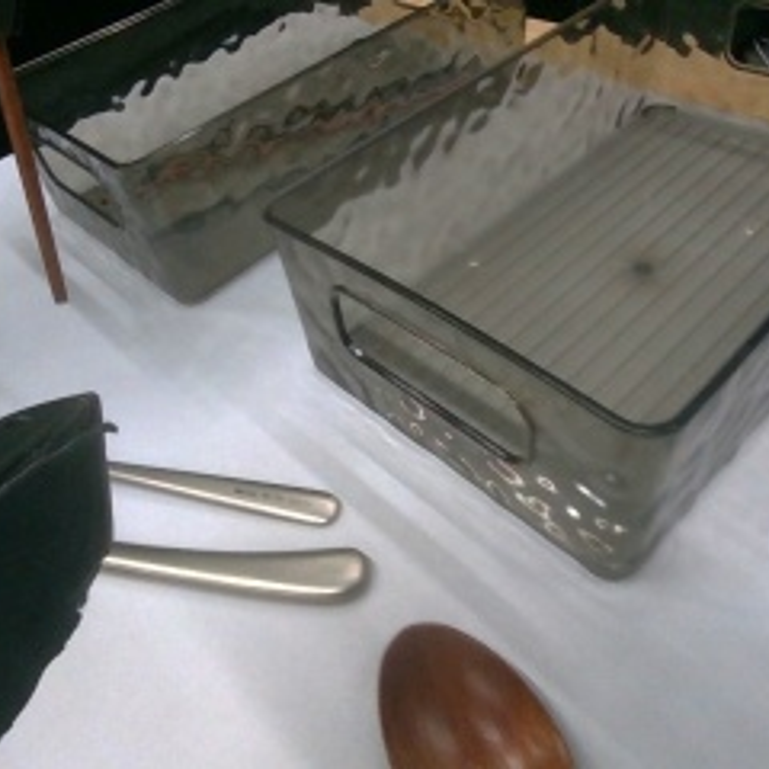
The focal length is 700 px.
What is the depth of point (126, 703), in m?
0.207
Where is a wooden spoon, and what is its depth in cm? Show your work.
Pixel: (463, 712)
Edge pixels: (379, 696), (536, 696)
Apparent size = 536 - 379 = 157 px
Physical size ≈ 4.0 cm
Depth = focal length * physical size / apparent size = 700 * 4.0 / 157 = 17.8 cm
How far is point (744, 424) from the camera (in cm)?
21.6
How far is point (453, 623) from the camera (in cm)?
20.8
